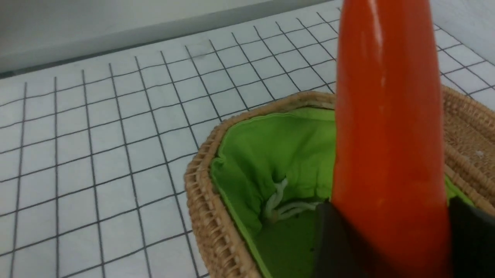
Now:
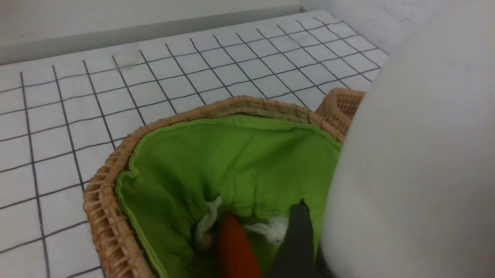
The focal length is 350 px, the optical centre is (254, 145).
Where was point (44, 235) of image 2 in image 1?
[138, 206]
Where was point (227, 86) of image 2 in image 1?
[288, 73]
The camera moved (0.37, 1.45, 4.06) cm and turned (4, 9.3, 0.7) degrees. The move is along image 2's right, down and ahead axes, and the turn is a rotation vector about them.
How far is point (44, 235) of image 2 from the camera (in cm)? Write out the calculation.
Same point in image 1: (138, 206)
Lens distortion: small
With the camera's turn undone = (138, 206) rotated by (-4, -9.3, -0.7) degrees = (69, 239)
Disparity in x = 69 - 44 = 25 px
Pixels from centre = 69 - 254 = -185 px
Depth = (focal length * move right - pixels from centre * move ahead) / disparity = (350 * 0.37 - (-185) * 4.06) / 25 = (129.5 - (-751.1)) / 25 = 880.6 / 25 = 35.2 cm
